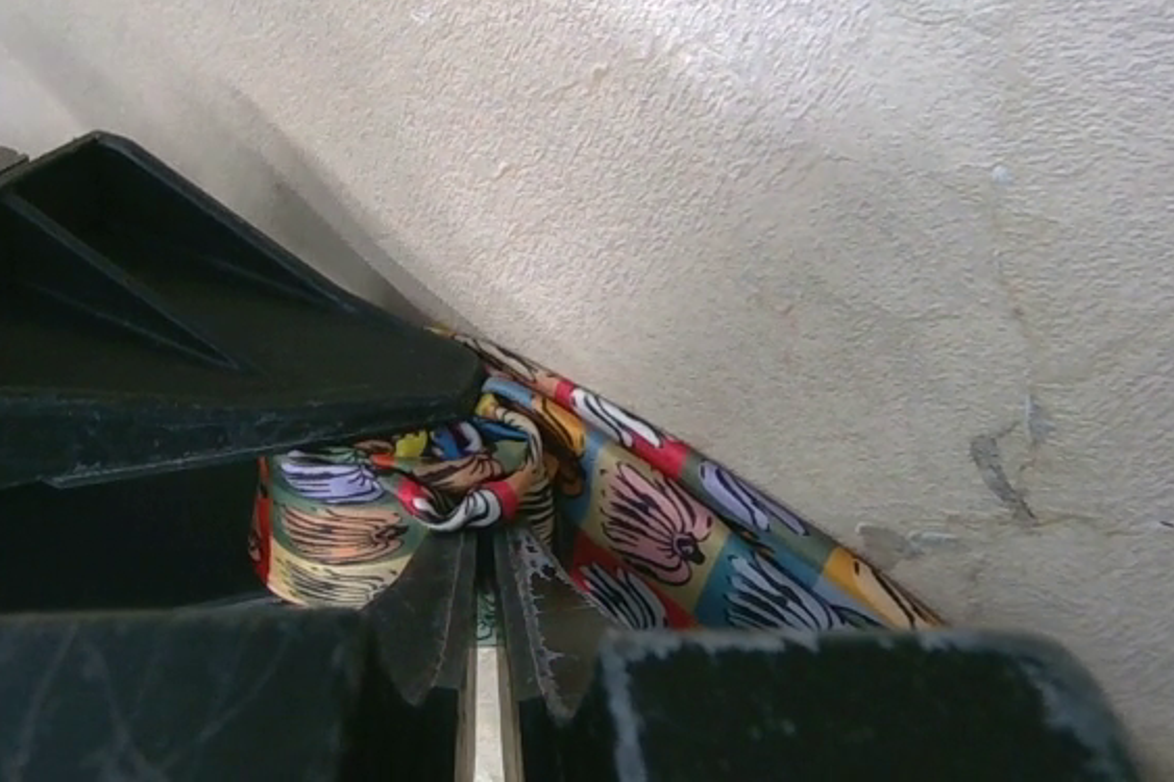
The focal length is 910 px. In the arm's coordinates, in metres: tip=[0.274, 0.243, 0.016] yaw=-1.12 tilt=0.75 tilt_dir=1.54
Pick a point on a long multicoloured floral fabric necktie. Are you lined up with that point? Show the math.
Long multicoloured floral fabric necktie: pixel (676, 543)
Going straight down, the gripper lands at: (549, 471)
Gap right in the picture ≈ 0.029 m
Gap up in the picture ≈ 0.004 m
Picture right, in the arm's axes = (cos(yaw), sin(yaw)) = (cos(-1.12), sin(-1.12)) = (0.436, -0.900)
Picture up, in the arm's axes = (-sin(yaw), cos(yaw)) = (0.900, 0.436)
Move = gap right · picture right + gap up · picture up = 0.029 · (0.436, -0.900) + 0.004 · (0.900, 0.436) = (0.016, -0.024) m
New position = tip + move = (0.274, 0.243) + (0.016, -0.024) = (0.290, 0.219) m
Length of the move = √(0.016² + (-0.024)²) = 0.029 m
Lined up (within 0.02 m)? 0.029 ≥ 0.02, so no
